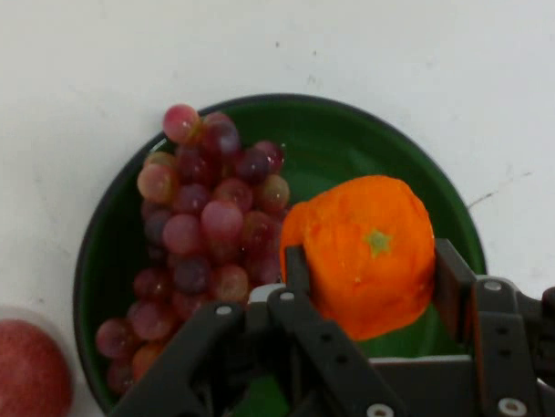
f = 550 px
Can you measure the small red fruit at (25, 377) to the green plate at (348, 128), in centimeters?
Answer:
About 21.6 cm.
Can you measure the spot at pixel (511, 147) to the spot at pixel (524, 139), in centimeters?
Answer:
About 1.0 cm.
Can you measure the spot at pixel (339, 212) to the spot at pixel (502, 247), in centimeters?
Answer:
About 18.8 cm.
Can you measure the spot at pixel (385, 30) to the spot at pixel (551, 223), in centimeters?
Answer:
About 15.9 cm.
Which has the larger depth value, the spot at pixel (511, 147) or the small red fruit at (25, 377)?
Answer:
The spot at pixel (511, 147).
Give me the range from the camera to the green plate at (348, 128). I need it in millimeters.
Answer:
About 327 mm.
